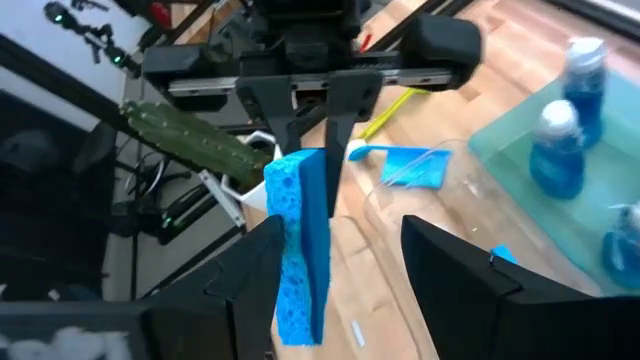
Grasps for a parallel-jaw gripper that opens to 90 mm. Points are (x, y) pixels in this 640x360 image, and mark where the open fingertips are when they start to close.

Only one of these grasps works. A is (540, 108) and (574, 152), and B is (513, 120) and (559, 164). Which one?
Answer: A

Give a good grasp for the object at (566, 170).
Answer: [[521, 135], [596, 121]]

